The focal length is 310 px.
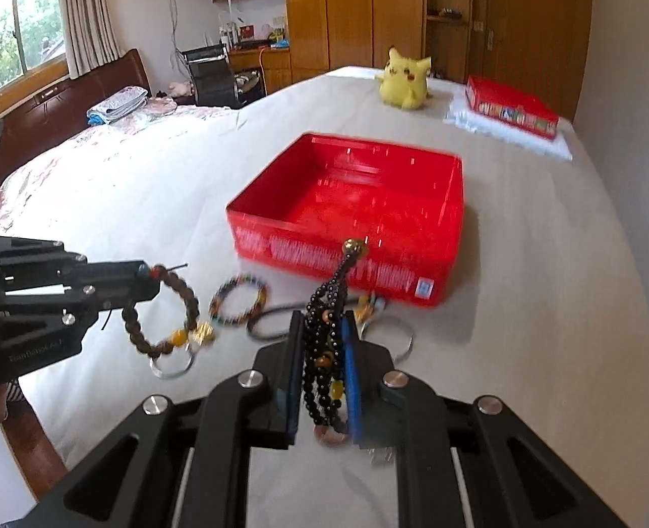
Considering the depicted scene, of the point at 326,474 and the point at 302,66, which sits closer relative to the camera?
the point at 326,474

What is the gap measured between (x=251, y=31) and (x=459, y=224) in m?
3.51

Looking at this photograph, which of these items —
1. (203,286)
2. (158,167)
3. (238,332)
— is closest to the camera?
(238,332)

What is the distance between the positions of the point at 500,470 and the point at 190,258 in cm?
38.6

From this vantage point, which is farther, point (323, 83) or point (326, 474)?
point (323, 83)

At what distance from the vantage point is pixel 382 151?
17.38 inches

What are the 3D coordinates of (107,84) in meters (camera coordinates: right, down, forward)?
(-1.799, -1.449, 1.758)

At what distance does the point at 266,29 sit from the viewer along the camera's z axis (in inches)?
100.45

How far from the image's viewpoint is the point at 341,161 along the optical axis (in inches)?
18.74

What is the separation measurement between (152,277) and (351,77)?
1.08 meters

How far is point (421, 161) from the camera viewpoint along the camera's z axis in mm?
427

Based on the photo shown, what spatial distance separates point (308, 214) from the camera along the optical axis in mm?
422

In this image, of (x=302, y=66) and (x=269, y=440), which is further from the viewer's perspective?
(x=302, y=66)

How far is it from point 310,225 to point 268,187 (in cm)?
7.6

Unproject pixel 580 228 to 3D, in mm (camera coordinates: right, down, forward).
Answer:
(429, -51, 385)

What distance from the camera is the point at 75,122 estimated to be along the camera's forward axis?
5.389ft

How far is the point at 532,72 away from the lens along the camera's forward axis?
175.4cm

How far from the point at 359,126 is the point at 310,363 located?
63.1cm

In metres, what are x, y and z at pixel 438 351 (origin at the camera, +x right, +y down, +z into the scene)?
(0.107, 0.083, 0.271)

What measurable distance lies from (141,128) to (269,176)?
75.76 inches

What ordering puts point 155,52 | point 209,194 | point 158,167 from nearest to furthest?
point 209,194 < point 158,167 < point 155,52

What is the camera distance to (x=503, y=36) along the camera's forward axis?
1.68m

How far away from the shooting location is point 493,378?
0.803ft
